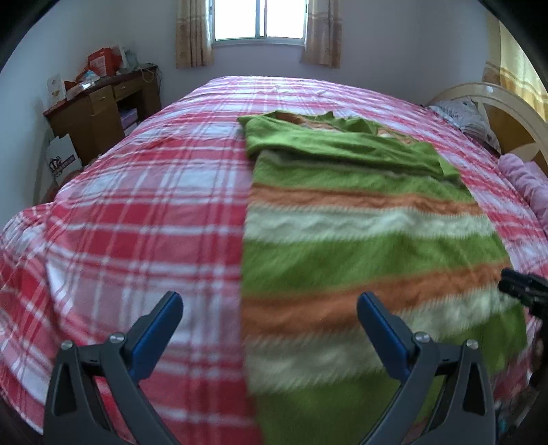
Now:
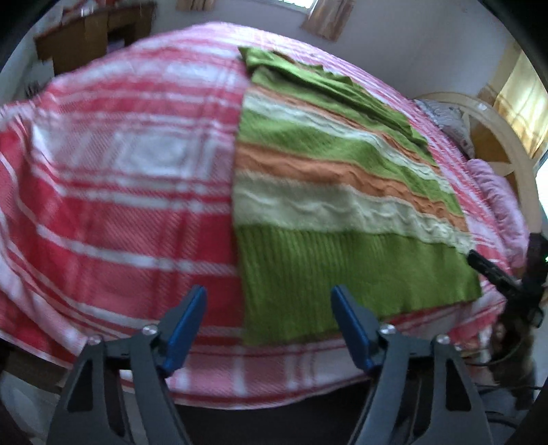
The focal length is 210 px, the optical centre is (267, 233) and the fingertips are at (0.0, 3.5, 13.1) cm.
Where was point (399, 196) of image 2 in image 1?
[434, 296]
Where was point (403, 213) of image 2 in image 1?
[438, 315]
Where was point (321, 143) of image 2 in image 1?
[340, 263]
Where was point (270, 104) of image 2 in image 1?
[275, 218]
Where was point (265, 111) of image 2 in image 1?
[270, 234]
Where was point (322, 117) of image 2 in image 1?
[340, 212]
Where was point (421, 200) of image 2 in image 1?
[460, 276]
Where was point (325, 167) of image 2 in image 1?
[345, 303]
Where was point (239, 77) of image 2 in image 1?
[240, 174]
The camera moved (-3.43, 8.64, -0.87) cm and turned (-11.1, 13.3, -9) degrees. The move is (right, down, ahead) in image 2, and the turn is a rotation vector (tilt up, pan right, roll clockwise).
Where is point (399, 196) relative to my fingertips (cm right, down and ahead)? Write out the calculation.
Same point in image 1: (434, 296)
Lens distortion: too large to triangulate
Depth by eye ≈ 19.0 cm
Right of the camera ≈ 14.1 cm
Down from the camera ≈ -3.9 cm
From the fingertips = (right, down, depth) - fingertips = (14.1, -3.9, 19.0) - (0.0, 3.5, 13.1) = (14.1, -7.4, 5.9) cm
Between the fingers? no
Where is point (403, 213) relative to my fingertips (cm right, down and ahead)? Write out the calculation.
Same point in image 1: (438, 315)
Lens distortion: too large to triangulate
Depth by eye ≈ 18.3 cm
Right of the camera ≈ 14.0 cm
Down from the camera ≈ -2.0 cm
From the fingertips = (right, down, depth) - fingertips = (14.0, -2.0, 18.3) - (0.0, 3.5, 13.1) = (14.0, -5.5, 5.2) cm
Between the fingers? no
